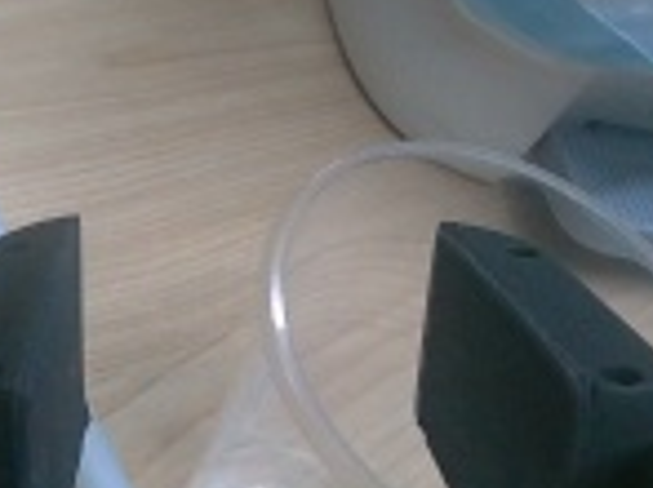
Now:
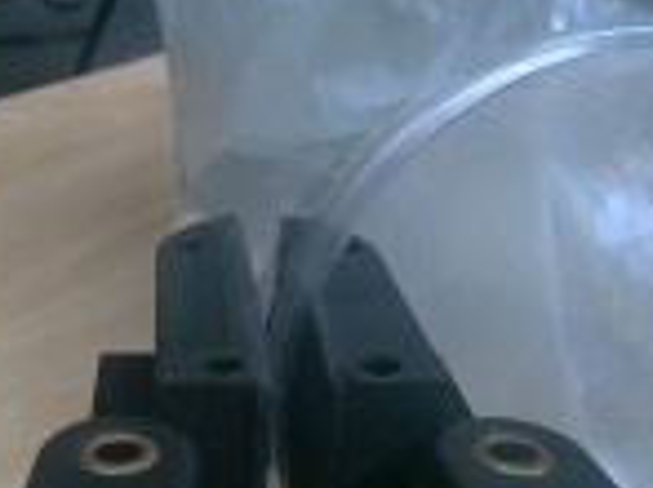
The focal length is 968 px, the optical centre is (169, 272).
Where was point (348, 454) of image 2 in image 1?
on the gripper
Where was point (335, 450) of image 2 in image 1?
on the gripper
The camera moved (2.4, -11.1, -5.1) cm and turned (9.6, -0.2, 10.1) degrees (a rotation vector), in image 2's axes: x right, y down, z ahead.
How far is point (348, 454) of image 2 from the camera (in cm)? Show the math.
In image 1: it moves with the camera, so can't triangulate
Estimated depth ≈ 8.0 cm
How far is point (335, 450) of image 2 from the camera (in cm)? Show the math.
In image 1: it moves with the camera, so can't triangulate
Estimated depth ≈ 8.0 cm
